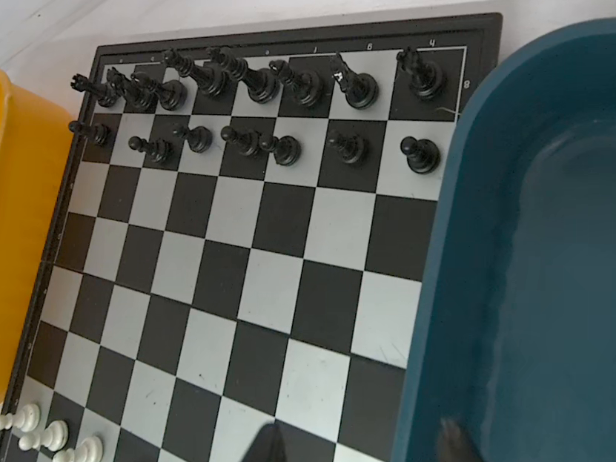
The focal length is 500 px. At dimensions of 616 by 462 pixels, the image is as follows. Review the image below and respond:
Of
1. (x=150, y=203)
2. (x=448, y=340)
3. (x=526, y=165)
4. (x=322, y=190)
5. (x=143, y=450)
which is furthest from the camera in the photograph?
(x=150, y=203)

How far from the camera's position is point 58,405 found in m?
0.355

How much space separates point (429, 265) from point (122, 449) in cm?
22.9

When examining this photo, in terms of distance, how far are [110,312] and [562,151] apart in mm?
284

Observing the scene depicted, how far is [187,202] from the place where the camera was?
31.6cm

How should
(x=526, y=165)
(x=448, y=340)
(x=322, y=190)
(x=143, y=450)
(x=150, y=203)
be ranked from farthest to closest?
1. (x=150, y=203)
2. (x=143, y=450)
3. (x=322, y=190)
4. (x=526, y=165)
5. (x=448, y=340)

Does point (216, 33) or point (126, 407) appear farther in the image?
point (216, 33)

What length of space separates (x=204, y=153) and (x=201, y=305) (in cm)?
8.6

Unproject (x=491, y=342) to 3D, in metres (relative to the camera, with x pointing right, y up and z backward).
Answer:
(0.080, -0.044, -0.215)

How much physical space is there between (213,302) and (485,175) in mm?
168

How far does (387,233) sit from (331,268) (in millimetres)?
34

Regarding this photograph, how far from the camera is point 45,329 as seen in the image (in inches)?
14.80

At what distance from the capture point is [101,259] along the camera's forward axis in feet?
1.159

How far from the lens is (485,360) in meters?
0.215

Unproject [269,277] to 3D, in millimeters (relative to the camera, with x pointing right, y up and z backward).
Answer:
(-19, -21, -273)

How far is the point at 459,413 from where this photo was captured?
0.205 metres

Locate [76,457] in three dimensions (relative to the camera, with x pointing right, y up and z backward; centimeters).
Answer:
(-13.1, -12.0, -32.1)

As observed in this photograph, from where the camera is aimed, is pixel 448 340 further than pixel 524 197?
No

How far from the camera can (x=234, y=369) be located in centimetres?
27.8

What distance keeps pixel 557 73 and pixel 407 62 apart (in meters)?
0.066

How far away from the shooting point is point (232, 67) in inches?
10.37

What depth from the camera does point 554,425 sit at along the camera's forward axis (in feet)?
0.664

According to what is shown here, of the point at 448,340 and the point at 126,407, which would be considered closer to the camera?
the point at 448,340
